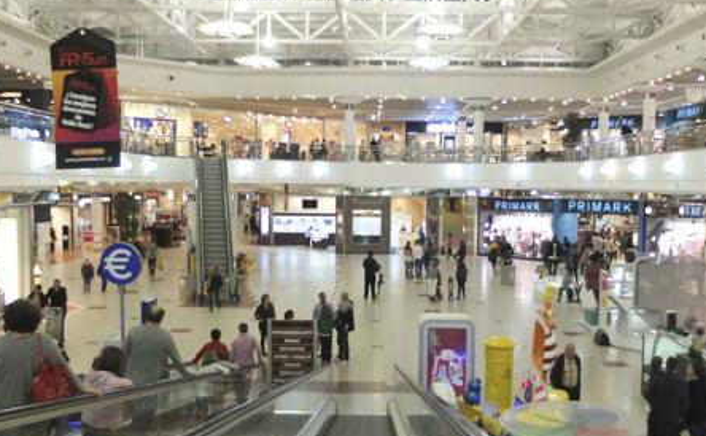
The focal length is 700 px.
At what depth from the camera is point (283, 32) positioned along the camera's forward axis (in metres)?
33.7

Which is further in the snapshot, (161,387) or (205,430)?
(161,387)

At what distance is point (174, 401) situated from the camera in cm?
657

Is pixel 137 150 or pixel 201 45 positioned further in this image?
pixel 201 45

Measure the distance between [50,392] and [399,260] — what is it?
28.2 metres

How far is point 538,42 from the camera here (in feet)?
85.5

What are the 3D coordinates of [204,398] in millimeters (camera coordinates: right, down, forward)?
(-1585, 1926, 7474)

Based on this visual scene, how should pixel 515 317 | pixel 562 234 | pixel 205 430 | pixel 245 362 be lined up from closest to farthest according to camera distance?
1. pixel 205 430
2. pixel 245 362
3. pixel 515 317
4. pixel 562 234

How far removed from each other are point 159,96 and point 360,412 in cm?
2639

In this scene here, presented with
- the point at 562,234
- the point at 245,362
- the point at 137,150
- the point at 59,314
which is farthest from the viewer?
the point at 562,234

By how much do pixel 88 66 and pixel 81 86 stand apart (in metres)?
0.36

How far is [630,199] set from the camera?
25.9 metres

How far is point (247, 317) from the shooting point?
60.3 feet

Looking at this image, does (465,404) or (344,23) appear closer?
(465,404)

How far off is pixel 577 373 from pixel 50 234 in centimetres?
2610

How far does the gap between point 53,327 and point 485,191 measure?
64.1 ft

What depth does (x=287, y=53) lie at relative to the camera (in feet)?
112

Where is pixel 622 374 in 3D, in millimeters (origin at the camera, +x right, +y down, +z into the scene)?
(5127, 2979, 13227)

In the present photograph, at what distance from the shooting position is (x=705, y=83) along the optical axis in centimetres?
2578

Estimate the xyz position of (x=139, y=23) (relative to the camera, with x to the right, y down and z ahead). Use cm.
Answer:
(-893, -813, 2930)

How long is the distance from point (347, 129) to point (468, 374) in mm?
22490

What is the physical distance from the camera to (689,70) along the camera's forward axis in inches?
895

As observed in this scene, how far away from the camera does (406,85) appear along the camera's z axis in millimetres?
31794
